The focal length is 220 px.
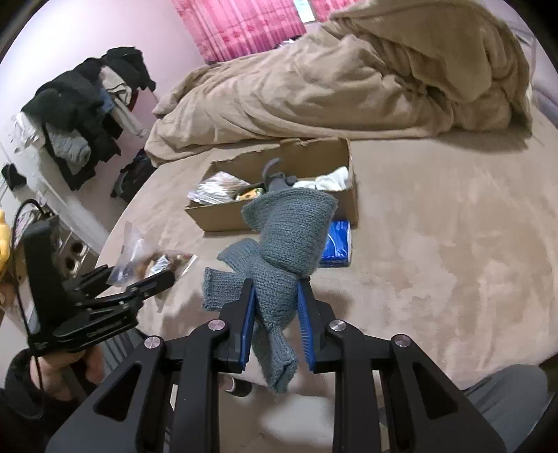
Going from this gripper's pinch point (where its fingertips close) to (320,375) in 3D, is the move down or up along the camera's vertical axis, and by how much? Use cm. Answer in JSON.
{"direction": "down", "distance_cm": 12.0}

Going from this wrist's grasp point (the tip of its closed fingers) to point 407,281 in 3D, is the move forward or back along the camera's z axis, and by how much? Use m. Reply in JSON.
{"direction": "forward", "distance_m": 0.078}

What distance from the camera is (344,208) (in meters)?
0.25

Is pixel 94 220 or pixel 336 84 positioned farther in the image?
pixel 94 220

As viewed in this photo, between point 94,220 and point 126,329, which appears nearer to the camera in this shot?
point 126,329

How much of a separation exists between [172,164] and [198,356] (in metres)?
0.74

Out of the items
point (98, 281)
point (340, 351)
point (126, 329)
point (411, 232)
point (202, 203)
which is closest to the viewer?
point (340, 351)

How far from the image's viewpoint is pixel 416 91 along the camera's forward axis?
12.77 inches

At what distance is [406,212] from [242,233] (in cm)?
24.8

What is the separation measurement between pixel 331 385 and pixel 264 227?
181mm

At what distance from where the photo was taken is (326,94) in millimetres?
356

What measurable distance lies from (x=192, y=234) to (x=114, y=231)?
0.39 metres

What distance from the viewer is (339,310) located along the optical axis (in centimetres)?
22.0

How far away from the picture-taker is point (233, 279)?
0.12m

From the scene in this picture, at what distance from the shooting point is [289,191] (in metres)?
0.14

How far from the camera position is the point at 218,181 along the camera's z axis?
347mm

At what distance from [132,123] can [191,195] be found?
151.0 centimetres

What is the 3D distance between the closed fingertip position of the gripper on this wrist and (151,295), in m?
0.13

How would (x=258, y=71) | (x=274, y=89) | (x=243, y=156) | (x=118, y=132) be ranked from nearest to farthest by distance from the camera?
(x=243, y=156) < (x=274, y=89) < (x=258, y=71) < (x=118, y=132)

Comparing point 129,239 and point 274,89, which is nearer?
point 129,239

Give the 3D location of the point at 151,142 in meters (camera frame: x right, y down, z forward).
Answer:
(-0.476, -0.331, 0.678)

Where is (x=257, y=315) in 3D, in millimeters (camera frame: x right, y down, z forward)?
(-9, 45, 105)

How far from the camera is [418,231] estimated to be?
9.28 inches

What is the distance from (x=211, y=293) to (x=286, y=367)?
0.06 m

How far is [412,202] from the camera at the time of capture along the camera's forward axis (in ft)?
0.87

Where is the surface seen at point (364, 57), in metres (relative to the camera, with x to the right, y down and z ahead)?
(0.175, -0.338, 0.298)

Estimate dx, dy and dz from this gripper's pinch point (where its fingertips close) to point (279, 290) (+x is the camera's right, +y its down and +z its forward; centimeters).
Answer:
(0.1, -0.4, -2.0)
